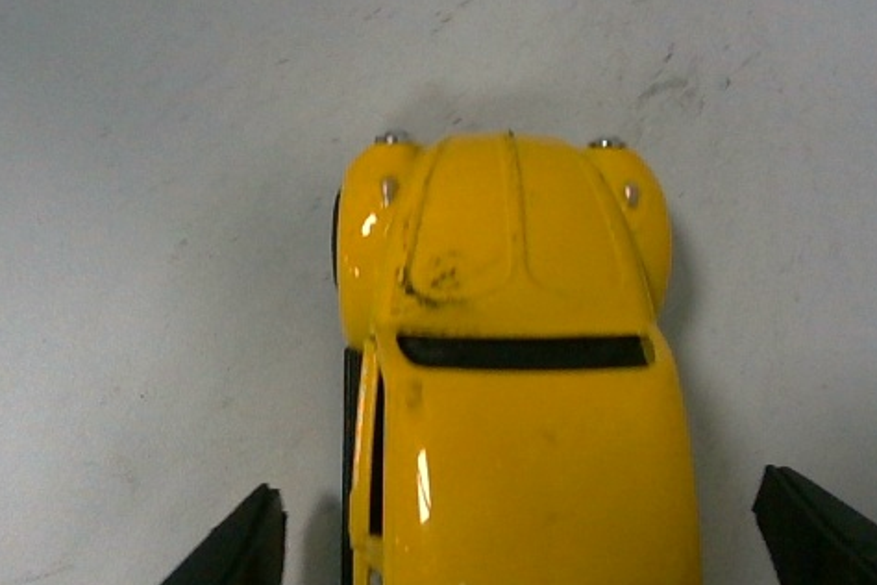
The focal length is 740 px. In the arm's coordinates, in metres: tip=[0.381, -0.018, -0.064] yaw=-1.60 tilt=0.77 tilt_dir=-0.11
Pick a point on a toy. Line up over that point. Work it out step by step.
Toy: pixel (513, 487)
Where the gripper would land: (487, 492)
Offset right in the picture ≈ 0.000 m
Offset up in the picture ≈ 0.000 m
Picture right, in the arm's axes = (cos(yaw), sin(yaw)) = (cos(-1.60), sin(-1.60)) = (-0.029, -1.000)
Picture up, in the arm's axes = (-sin(yaw), cos(yaw)) = (1.000, -0.029)
Move = offset right · picture right + offset up · picture up = 0.000 · (-0.029, -1.000) + 0.000 · (1.000, -0.029) = (0.000, 0.000) m
Target = tip + move = (0.381, -0.018) + (0.000, 0.000) = (0.381, -0.018) m
Length of the move = √(0.000² + 0.000²) = 0.000 m
Lined up to begin with (within 0.02 m)? 0.000 < 0.02, so yes
